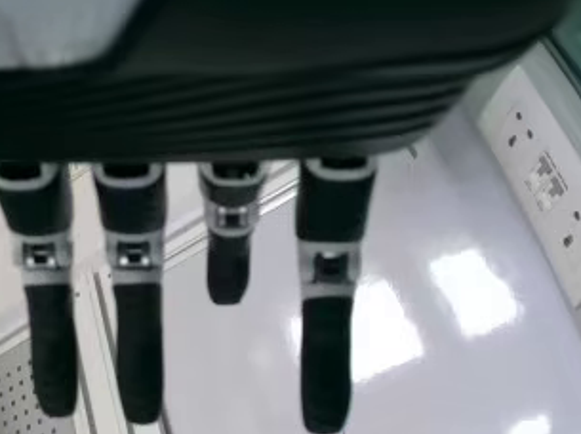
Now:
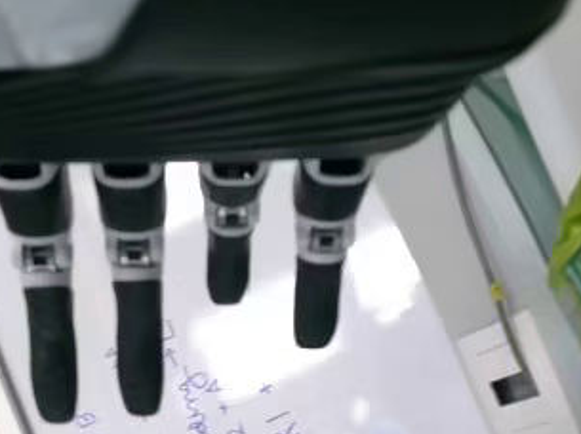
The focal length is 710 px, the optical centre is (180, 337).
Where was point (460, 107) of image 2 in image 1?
out of view
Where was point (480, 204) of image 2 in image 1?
out of view
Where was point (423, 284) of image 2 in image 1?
out of view
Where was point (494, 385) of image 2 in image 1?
out of view
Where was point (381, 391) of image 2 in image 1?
out of view
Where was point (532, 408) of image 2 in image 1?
out of view
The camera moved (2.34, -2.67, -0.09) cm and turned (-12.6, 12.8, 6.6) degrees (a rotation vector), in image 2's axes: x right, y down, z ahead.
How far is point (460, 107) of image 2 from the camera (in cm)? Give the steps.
Same point in image 1: out of view, so can't triangulate
Estimated depth ≈ 41.1 cm
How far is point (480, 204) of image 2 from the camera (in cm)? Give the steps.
Same point in image 1: out of view, so can't triangulate
Estimated depth ≈ 42.0 cm
